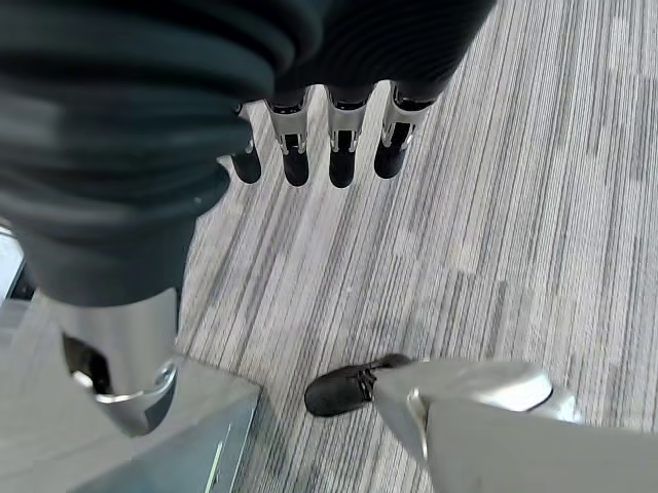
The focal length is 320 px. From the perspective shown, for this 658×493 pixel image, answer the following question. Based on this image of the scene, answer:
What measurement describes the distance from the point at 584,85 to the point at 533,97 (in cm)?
8.9

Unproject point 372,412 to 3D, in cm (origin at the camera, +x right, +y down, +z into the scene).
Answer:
(9.0, 22.9, 48.9)

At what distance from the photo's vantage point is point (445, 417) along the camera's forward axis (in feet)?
0.360

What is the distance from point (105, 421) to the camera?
10.32 inches

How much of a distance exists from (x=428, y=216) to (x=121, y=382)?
0.535 meters

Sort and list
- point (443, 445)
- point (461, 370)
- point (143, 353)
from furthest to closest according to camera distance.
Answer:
point (461, 370)
point (443, 445)
point (143, 353)

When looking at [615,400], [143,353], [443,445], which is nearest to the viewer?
[143,353]

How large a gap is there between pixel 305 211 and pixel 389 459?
40.7 cm

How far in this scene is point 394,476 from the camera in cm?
46.7

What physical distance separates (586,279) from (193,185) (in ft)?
2.053

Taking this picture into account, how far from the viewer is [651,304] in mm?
479

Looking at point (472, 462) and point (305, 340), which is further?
point (305, 340)

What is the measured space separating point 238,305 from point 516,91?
2.003 ft

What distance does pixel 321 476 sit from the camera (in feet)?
1.567

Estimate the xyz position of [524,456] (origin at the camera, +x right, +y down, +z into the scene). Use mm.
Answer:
(52, 49, 80)

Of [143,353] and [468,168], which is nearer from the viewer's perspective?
[143,353]

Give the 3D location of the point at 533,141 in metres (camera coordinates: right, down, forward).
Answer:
(0.371, -0.201, 0.551)

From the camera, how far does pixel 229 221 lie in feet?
1.903

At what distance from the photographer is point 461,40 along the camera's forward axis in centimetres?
7.7

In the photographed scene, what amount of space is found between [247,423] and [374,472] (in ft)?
0.650

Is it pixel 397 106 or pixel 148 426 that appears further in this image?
pixel 397 106

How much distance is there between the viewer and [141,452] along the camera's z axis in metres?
0.241

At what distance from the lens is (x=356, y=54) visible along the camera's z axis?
7.5 cm
